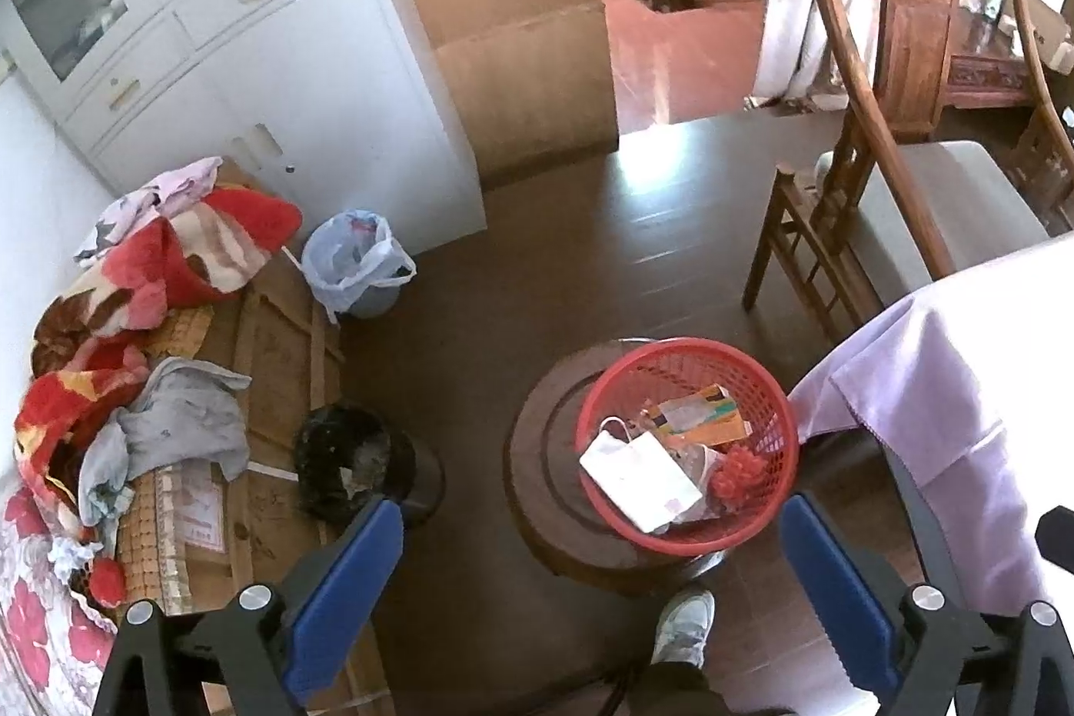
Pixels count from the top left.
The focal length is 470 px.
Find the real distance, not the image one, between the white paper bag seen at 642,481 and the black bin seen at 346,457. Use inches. 31.6 inches
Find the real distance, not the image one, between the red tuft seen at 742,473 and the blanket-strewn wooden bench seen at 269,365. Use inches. 35.3 inches
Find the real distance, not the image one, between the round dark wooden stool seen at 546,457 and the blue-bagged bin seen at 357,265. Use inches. 32.4 inches
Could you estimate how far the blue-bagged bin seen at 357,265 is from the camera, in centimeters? 110.5 centimeters
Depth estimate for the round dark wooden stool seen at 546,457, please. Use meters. 0.623 meters
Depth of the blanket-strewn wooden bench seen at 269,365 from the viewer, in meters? 0.810 meters
